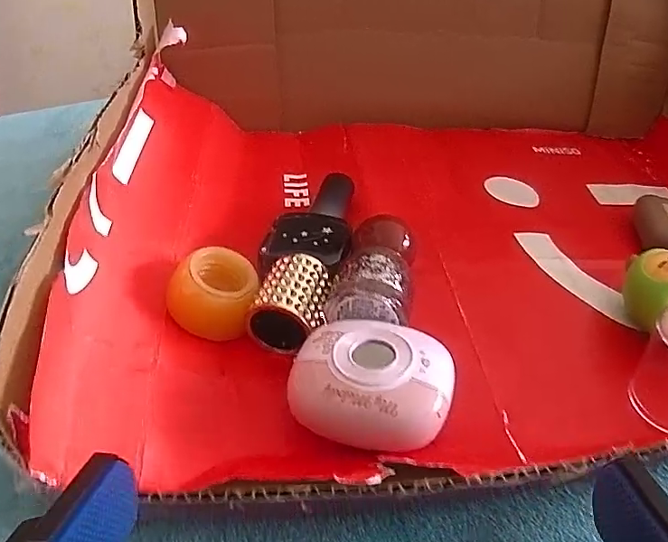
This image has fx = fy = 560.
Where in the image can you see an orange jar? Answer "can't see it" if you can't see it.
column 213, row 295
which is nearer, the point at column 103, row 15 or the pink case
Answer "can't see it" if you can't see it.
The pink case
